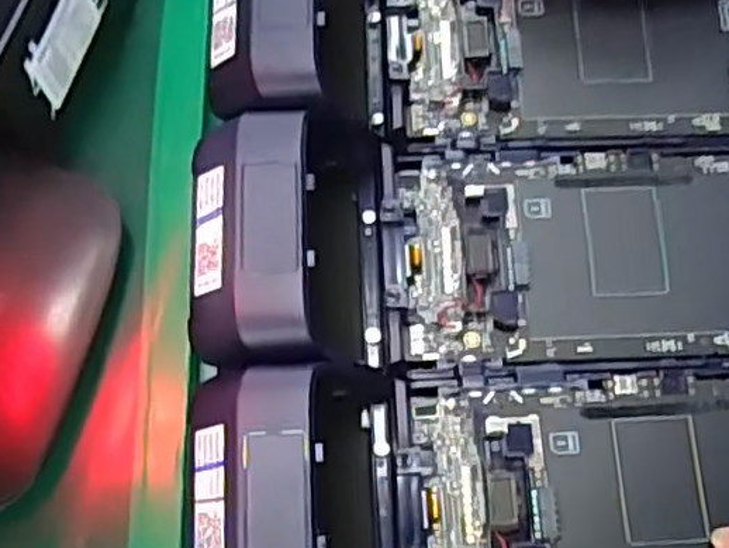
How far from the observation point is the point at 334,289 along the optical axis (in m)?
0.307

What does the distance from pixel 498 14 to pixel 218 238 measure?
140mm

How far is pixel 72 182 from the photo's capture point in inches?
11.95

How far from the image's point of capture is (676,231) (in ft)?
0.984

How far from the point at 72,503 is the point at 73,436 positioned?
0.022 m

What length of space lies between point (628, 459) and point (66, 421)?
7.13 inches

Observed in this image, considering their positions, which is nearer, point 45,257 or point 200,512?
point 200,512

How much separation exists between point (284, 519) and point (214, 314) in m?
0.064

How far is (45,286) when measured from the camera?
291 millimetres

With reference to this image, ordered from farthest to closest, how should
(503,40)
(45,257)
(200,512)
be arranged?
1. (503,40)
2. (45,257)
3. (200,512)

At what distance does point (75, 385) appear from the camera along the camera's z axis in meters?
0.290

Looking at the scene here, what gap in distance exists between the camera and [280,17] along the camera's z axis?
0.287 meters

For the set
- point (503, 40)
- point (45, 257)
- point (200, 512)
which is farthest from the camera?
point (503, 40)

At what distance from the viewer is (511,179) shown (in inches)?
12.16

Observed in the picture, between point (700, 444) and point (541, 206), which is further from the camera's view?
point (541, 206)

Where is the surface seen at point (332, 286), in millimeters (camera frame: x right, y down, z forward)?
(-11, 5, 307)

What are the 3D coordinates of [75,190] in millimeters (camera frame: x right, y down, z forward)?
(-97, -27, 303)

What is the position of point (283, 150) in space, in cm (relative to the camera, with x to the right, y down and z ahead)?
(-2.4, -3.7, 27.3)

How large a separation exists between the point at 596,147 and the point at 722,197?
4.7 centimetres

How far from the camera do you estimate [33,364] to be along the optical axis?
0.936ft

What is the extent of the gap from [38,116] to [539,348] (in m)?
0.184

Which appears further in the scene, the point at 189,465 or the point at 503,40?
the point at 503,40

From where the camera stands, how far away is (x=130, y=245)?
305mm
